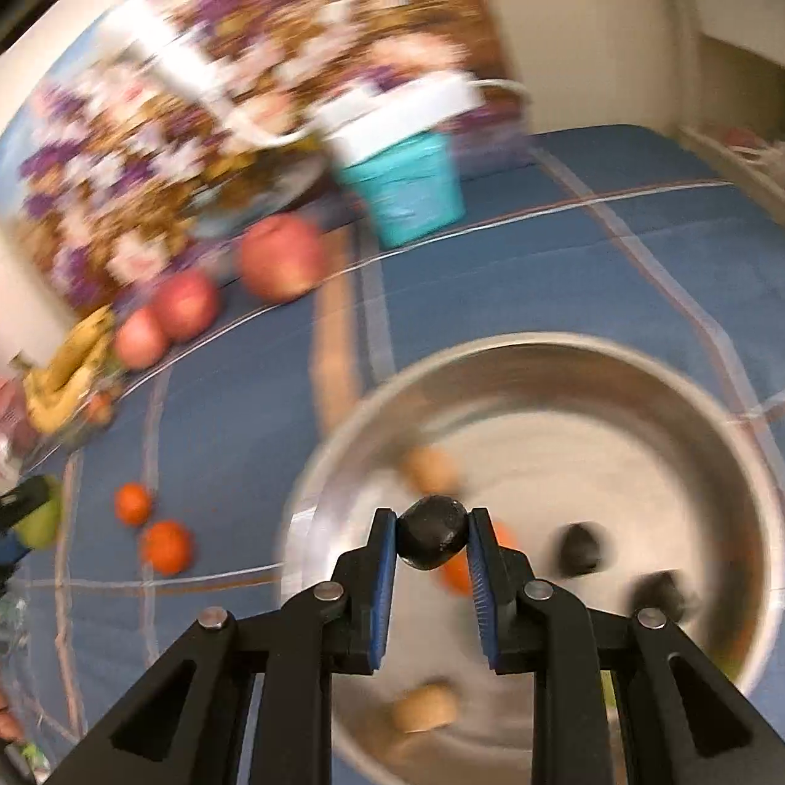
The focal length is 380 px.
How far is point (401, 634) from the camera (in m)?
0.17
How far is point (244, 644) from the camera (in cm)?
6.1
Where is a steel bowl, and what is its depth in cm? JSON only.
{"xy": [560, 429], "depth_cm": 18.7}
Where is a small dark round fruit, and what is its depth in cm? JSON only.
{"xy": [434, 528], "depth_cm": 11.2}
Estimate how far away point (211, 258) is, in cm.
33.3
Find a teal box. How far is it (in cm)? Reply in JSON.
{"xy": [410, 184], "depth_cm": 24.6}
